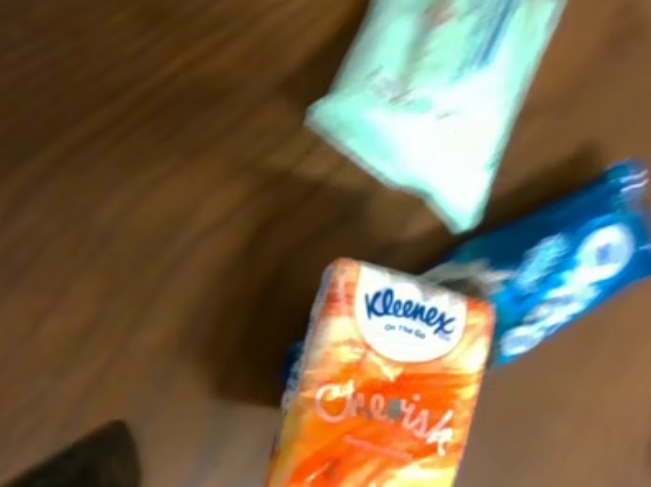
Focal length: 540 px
The gripper must shift which way to line up with the blue packet @ (551, 264), left or right?
Answer:
Right
how far away is the orange packet @ (383, 380) from the camera in this shot
Answer in inches.
Answer:
About 5.8 inches
How far ahead of the fingertips, along the approach axis, is the blue packet @ (551, 264), in inches?
Answer:
About 5.6 inches
